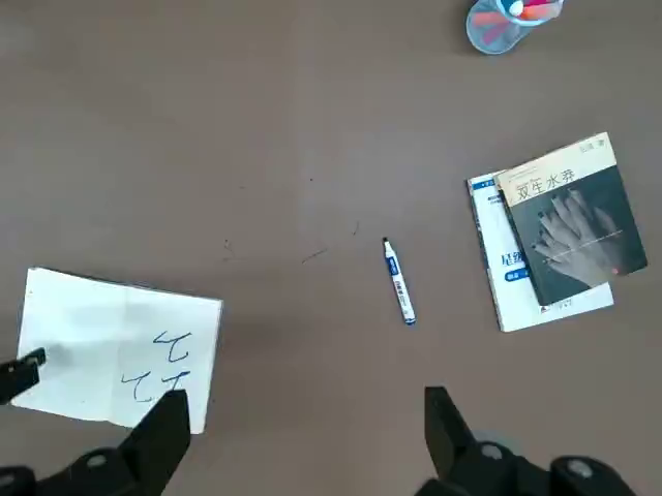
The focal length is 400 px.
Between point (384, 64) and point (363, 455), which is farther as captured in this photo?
point (363, 455)

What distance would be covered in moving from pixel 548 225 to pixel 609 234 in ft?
0.297

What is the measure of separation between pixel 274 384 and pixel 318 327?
0.113 metres

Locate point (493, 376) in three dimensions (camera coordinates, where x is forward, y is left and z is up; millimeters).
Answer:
(620, -251, -197)

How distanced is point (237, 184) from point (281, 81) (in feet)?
0.536

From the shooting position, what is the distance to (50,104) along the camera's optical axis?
1.890 feet

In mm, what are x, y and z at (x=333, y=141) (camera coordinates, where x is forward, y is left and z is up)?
(587, -2, 160)

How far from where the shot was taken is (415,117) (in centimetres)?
58.7

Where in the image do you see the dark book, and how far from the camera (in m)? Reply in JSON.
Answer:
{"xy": [574, 233], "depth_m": 0.576}

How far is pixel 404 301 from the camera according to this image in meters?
0.597

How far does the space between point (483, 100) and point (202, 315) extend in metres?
0.525

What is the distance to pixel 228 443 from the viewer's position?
622mm

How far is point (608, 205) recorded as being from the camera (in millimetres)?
570

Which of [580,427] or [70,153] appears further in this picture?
[580,427]

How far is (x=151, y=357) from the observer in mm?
598

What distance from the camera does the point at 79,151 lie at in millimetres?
582

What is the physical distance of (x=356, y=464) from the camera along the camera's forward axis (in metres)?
0.628
